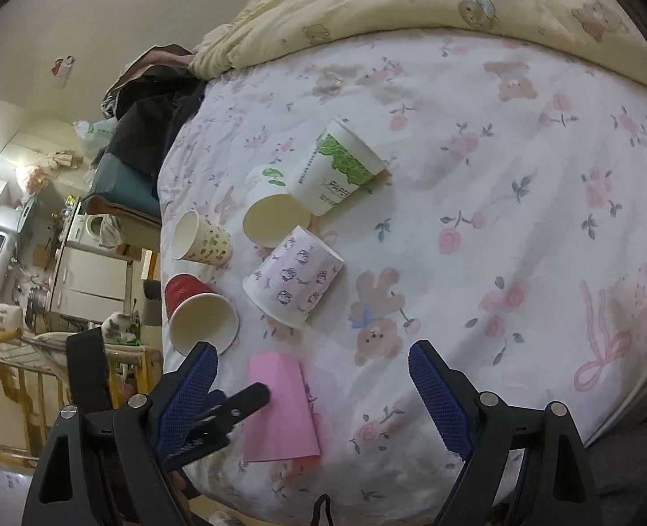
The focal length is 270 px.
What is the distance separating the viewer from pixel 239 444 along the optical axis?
0.823 ft

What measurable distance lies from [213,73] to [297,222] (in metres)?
0.80

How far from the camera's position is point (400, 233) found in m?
0.23

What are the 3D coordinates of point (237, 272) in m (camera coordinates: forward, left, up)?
(0.350, 0.113, -0.012)

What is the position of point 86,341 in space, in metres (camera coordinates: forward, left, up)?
(0.114, 0.145, -0.047)

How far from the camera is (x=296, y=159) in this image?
345 millimetres

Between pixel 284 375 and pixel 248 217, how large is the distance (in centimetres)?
15.3

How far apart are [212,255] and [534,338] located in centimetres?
36.2

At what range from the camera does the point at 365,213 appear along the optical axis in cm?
25.4

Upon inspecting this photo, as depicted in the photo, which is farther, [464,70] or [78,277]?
[78,277]

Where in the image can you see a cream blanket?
(412, 6)

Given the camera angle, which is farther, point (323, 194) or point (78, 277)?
point (78, 277)

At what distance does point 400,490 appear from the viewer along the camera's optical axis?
0.15 meters

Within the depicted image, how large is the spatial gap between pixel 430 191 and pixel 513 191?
7.4cm

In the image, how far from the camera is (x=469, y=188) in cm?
19.5

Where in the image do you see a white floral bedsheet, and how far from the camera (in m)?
[501,224], 0.172 m

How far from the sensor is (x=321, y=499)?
0.18m

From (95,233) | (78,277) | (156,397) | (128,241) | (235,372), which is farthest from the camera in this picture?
(95,233)

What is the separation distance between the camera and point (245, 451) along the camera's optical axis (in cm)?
17.4
